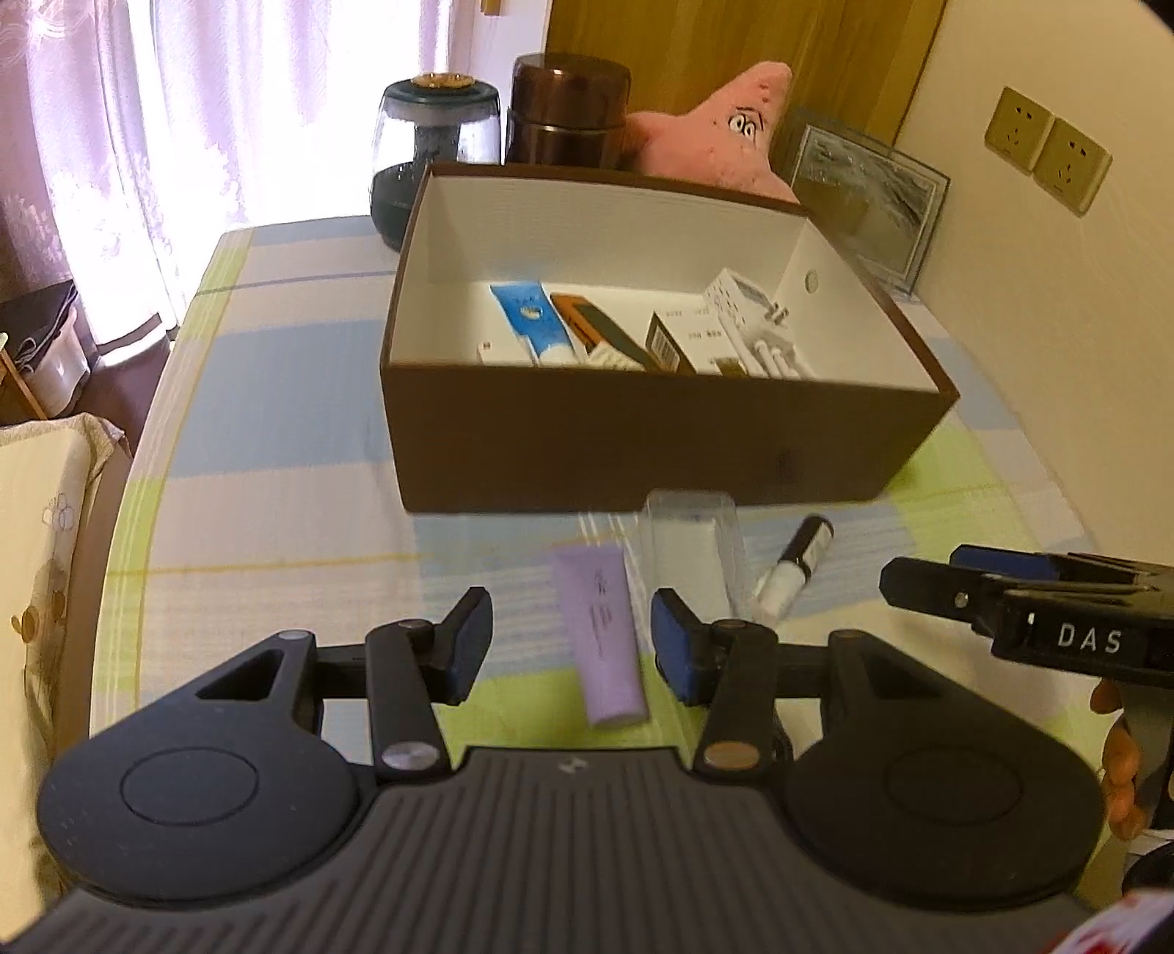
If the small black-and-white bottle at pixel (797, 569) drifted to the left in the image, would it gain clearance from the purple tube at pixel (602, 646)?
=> no
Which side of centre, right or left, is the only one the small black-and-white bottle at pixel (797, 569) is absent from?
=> left
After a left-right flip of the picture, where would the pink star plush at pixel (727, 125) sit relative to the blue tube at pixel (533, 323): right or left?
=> left
